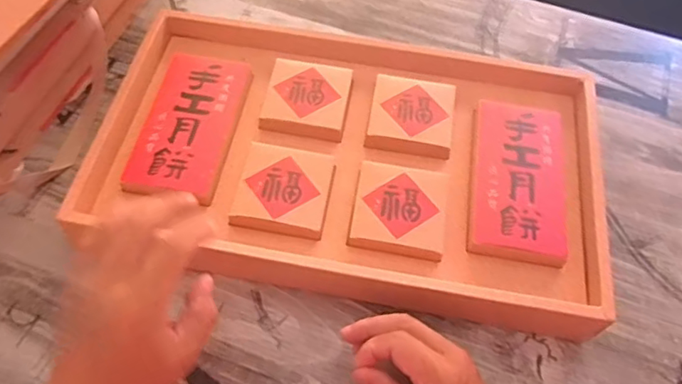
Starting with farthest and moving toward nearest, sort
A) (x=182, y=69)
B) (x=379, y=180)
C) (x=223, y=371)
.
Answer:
(x=182, y=69) > (x=379, y=180) > (x=223, y=371)

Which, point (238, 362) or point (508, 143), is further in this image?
point (508, 143)

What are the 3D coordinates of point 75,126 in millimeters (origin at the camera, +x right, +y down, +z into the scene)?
(-294, -72, 616)

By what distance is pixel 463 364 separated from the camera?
1.362 feet

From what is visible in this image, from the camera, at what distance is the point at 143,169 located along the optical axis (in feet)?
1.721

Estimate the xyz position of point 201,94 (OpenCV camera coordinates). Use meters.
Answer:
(-0.144, -0.101, 0.579)

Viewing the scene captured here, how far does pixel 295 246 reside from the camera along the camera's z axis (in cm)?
51.2

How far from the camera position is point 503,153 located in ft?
1.841

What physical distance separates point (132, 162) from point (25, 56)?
0.167 m

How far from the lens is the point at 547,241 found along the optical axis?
0.510 metres

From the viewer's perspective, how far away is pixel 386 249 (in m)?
0.505

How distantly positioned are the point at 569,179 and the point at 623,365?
186 mm

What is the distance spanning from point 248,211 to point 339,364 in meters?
0.157

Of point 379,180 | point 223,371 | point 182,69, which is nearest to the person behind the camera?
point 223,371

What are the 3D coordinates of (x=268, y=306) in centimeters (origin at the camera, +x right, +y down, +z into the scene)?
(-6.7, 10.6, 51.8)

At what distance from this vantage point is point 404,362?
0.413 meters

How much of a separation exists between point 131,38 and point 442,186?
0.431 metres

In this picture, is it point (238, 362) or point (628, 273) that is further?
point (628, 273)

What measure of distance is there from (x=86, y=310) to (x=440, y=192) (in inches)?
12.81

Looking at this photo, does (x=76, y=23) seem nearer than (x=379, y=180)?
No

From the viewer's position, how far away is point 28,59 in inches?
22.42

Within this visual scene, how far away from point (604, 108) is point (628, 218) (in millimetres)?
148

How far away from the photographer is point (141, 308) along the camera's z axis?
33.5 cm
